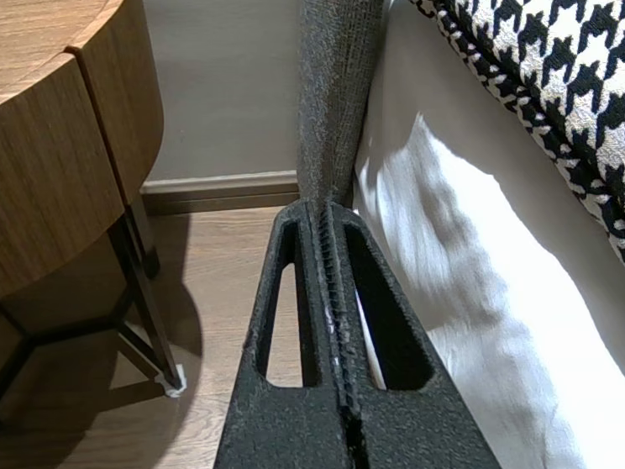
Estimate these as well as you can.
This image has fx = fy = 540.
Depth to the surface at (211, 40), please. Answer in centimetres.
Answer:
76.2 centimetres
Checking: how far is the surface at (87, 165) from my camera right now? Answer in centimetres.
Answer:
38.5 centimetres
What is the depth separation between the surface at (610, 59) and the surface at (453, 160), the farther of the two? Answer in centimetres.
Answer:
10.9 centimetres
